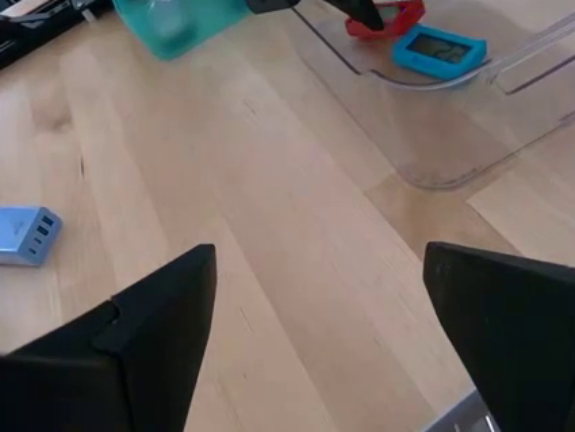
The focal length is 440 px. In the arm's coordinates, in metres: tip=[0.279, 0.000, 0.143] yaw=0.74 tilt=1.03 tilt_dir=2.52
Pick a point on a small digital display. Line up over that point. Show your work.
Small digital display: at (436, 48)
Going straight down, the gripper lands at: (405, 395)
Error right in the picture ~ 0.065 m
Error up in the picture ~ 0.243 m
Picture right, in the arm's axes = (cos(yaw), sin(yaw)) = (cos(0.74), sin(0.74)) = (0.738, 0.674)
Picture up, in the arm's axes = (-sin(yaw), cos(yaw)) = (-0.674, 0.738)
Move = error right * picture right + error up * picture up = 0.065 * (0.738, 0.674) + 0.243 * (-0.674, 0.738) = (-0.116, 0.223) m
Target = tip + move = (0.279, 0.000) + (-0.116, 0.223) = (0.163, 0.223) m
Length of the move = sqrt((-0.116)**2 + 0.223**2) = 0.251 m
Lined up to begin with (within 0.02 m)? 0.251 >= 0.02, so no
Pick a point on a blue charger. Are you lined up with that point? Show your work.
Blue charger: at (14, 240)
Going straight down, the gripper lands at: (405, 395)
Error right in the picture ~ -0.285 m
Error up in the picture ~ 0.126 m
Picture right, in the arm's axes = (cos(yaw), sin(yaw)) = (cos(0.74), sin(0.74)) = (0.738, 0.674)
Picture up, in the arm's axes = (-sin(yaw), cos(yaw)) = (-0.674, 0.738)
Move = error right * picture right + error up * picture up = -0.285 * (0.738, 0.674) + 0.126 * (-0.674, 0.738) = (-0.295, -0.099) m
Target = tip + move = (0.279, 0.000) + (-0.295, -0.099) = (-0.016, -0.099) m
Length of the move = sqrt((-0.295)**2 + (-0.099)**2) = 0.311 m
Lined up (within 0.02 m)? 0.311 >= 0.02, so no
